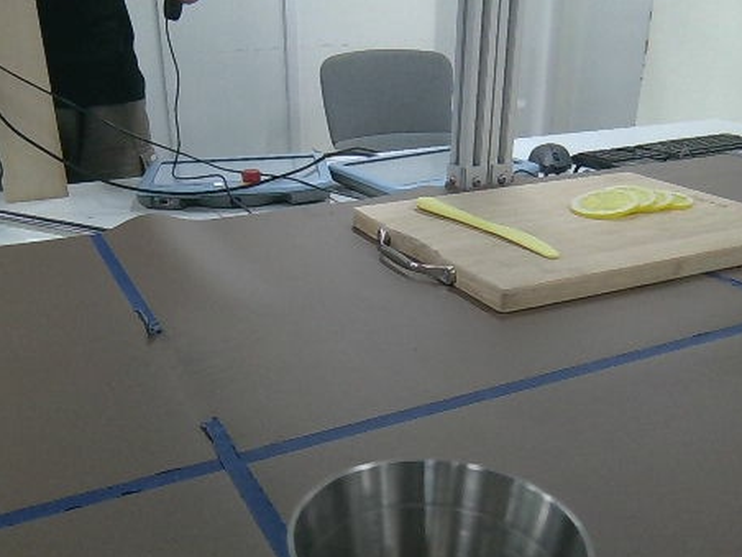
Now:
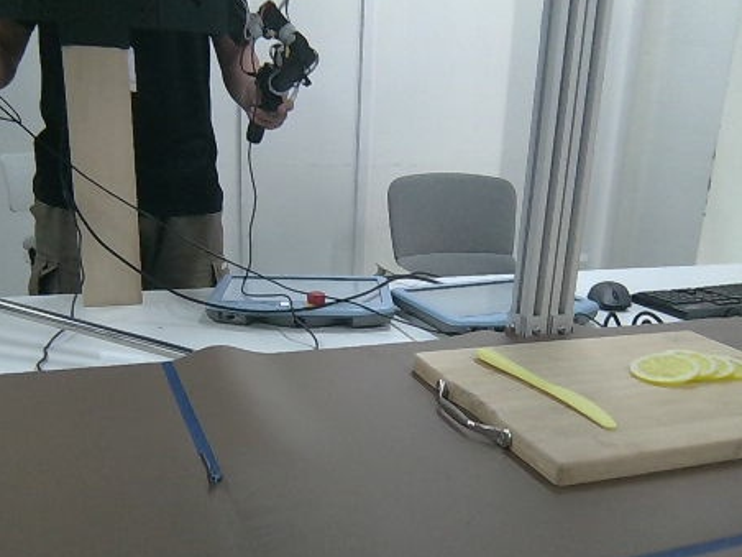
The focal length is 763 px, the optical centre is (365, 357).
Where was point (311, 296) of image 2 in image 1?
[246, 174]
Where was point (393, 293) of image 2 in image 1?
[331, 168]
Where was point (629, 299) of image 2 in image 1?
[569, 160]
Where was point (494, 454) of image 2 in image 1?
[439, 291]
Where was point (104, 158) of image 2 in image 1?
[8, 38]
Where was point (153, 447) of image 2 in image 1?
[87, 309]
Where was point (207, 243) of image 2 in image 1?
[132, 129]
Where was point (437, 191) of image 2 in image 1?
[370, 68]
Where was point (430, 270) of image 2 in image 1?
[369, 146]
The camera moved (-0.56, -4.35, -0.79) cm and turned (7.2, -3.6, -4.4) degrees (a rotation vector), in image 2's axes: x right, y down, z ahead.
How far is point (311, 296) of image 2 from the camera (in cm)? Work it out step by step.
Same point in image 1: (246, 174)
Lens distortion: small
Corrected for the turn = (246, 174) rotated by (-7.2, 3.6, 4.4) degrees = (307, 267)
Parallax in y = 267 − 296 = -29 px
Pixels from centre = 267 − 357 = -90 px
Depth = (focal length × move down − pixels from centre × move ahead) ÷ parallax = (763 × (-4.35) − (-90) × (-0.79)) ÷ (-29) = (-3319.05 − 71.1) ÷ (-29) = -3390.15 ÷ (-29) = 116.9 cm
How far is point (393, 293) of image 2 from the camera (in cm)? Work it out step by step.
Same point in image 1: (331, 168)
Lens distortion: small
Corrected for the turn = (331, 168) rotated by (-7.2, 3.6, 4.4) degrees = (390, 267)
Parallax in y = 267 − 293 = -26 px
Pixels from centre = 267 − 357 = -90 px
Depth = (focal length × move down − pixels from centre × move ahead) ÷ parallax = (763 × (-4.35) − (-90) × (-0.79)) ÷ (-26) = (-3319.05 − 71.1) ÷ (-26) = -3390.15 ÷ (-26) = 130.4 cm
